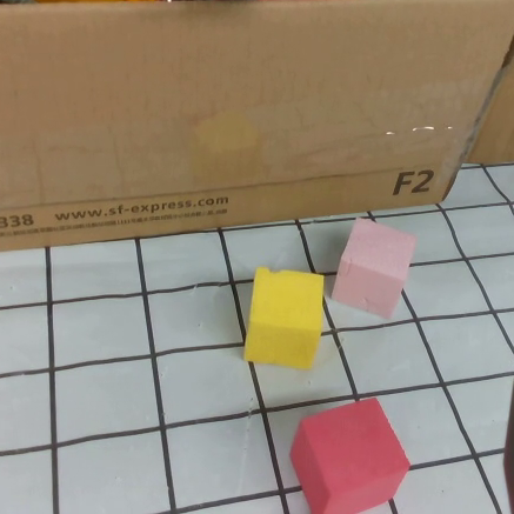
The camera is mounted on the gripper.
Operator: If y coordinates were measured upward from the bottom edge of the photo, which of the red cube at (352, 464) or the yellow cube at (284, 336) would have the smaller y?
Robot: the red cube
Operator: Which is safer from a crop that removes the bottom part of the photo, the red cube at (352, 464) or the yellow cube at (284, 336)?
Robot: the yellow cube
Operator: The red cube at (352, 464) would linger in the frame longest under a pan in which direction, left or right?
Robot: right
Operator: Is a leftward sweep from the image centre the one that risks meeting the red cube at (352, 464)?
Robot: no
